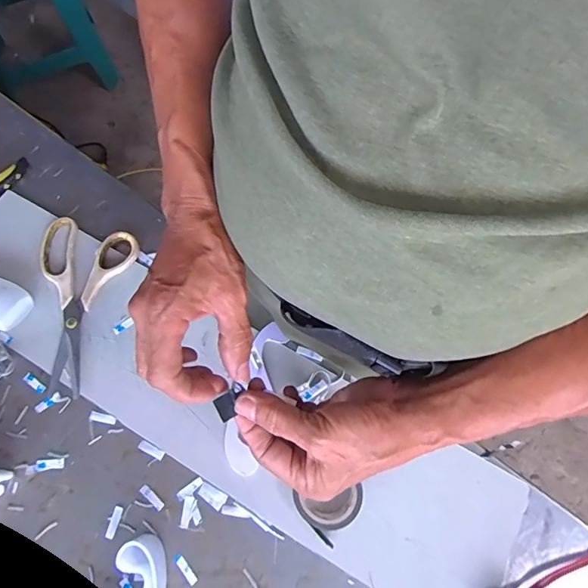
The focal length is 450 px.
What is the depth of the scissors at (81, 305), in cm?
46.7
